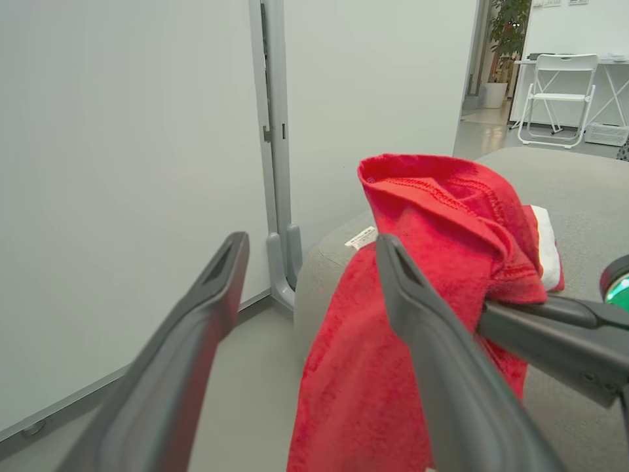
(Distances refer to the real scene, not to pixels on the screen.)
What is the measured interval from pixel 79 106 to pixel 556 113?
12.161 ft

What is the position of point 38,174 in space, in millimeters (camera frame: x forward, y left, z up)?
(416, 378, 84)

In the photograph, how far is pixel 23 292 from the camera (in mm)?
446

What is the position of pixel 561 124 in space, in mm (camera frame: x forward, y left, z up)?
(2948, -2277, 1030)

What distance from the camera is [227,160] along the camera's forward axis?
62.7cm

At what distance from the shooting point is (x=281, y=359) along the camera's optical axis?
2.339ft

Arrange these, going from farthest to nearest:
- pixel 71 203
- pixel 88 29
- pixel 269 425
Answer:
pixel 269 425, pixel 71 203, pixel 88 29

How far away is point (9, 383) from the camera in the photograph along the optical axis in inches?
18.30

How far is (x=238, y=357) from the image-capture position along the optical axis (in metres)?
0.717

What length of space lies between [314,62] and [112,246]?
1.811 feet

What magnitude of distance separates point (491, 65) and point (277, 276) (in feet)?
14.567

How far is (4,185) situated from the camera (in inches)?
15.43

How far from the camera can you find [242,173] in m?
0.663

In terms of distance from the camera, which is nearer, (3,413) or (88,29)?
(88,29)

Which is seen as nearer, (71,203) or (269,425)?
(71,203)

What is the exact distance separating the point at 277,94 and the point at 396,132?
1.576ft

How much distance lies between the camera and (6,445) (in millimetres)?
521
